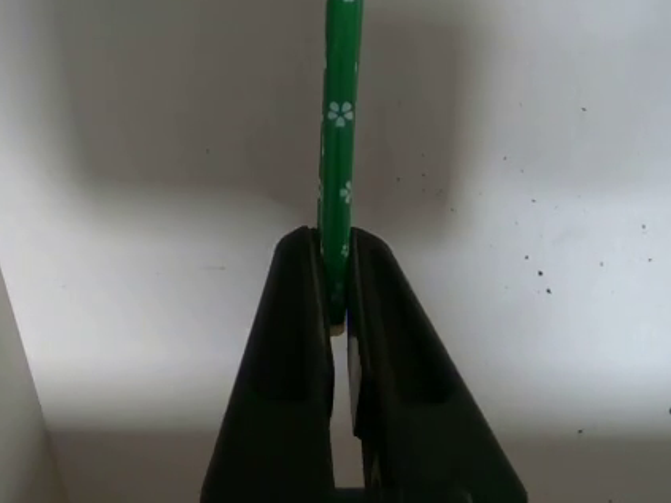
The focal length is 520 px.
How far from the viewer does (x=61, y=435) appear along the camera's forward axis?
0.177 m

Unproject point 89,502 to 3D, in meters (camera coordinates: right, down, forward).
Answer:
(-0.095, 0.097, 0.192)

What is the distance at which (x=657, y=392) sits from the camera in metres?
0.178

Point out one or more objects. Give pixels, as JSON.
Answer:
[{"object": "chopstick", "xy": [340, 116]}]

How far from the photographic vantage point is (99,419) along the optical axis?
175 mm

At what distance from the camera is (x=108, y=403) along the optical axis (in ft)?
0.562

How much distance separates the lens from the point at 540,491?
19.5 cm

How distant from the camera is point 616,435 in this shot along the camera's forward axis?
0.187 m

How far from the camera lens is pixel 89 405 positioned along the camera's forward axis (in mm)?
171

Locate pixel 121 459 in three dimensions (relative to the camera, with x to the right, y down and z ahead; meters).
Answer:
(-0.079, 0.076, 0.183)

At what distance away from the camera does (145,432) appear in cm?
17.8
